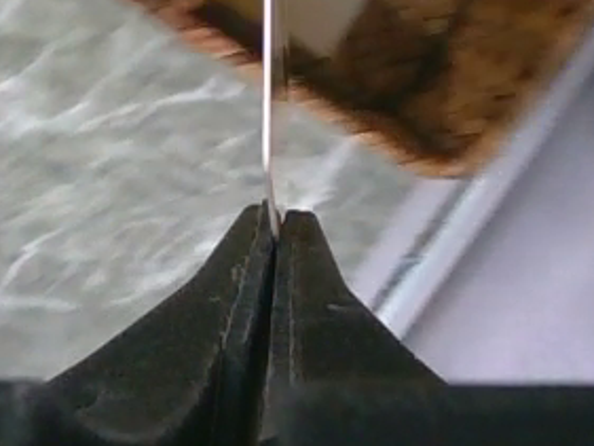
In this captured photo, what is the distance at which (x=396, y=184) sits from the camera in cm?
33.8

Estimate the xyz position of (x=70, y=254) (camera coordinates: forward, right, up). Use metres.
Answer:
(0.327, -0.079, -0.011)

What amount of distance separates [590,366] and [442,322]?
0.075 meters

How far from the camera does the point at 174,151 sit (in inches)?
12.58

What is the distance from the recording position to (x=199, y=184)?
12.81 inches

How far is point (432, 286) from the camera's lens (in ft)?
1.174

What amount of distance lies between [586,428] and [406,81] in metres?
0.294

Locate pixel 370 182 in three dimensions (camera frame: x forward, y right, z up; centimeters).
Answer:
(33.6, 2.7, 1.5)

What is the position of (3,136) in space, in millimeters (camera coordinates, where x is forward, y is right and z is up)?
(308, -99, 29)

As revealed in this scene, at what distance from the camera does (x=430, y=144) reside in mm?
269

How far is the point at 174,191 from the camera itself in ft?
1.066

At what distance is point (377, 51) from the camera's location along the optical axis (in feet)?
1.034

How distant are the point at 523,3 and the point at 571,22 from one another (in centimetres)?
3.6

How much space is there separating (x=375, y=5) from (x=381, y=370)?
24.2 cm

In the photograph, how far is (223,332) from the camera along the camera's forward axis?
0.094m

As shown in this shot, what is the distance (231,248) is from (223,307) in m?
0.024

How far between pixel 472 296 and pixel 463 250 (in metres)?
0.018

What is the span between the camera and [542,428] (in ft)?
0.109
